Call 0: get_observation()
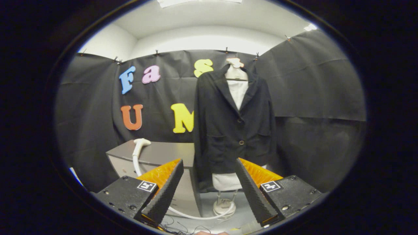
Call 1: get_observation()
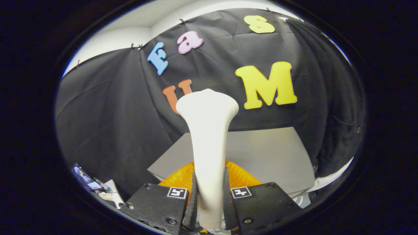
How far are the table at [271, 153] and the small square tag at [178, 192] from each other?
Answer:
305mm
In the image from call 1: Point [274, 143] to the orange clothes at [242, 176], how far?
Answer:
292mm
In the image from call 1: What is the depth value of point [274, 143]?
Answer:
311mm
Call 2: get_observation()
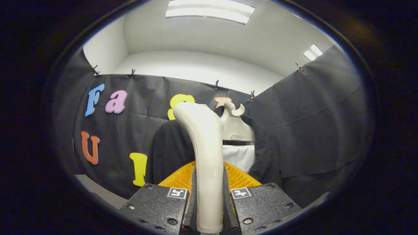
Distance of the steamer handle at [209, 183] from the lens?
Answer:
85mm
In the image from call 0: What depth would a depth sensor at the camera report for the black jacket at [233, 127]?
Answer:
506mm
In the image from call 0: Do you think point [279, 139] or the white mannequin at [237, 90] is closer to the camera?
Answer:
the white mannequin at [237, 90]
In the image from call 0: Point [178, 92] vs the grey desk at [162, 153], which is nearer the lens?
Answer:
the grey desk at [162, 153]
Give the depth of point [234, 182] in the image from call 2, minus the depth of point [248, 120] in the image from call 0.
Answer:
-436mm
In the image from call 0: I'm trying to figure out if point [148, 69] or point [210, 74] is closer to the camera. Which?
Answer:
point [210, 74]
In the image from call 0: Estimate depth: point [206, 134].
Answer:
540mm
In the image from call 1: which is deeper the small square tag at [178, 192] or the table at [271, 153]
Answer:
the table
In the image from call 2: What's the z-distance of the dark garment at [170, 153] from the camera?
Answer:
203mm
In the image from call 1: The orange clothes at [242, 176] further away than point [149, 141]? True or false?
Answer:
false
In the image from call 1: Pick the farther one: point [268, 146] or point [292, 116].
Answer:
point [292, 116]
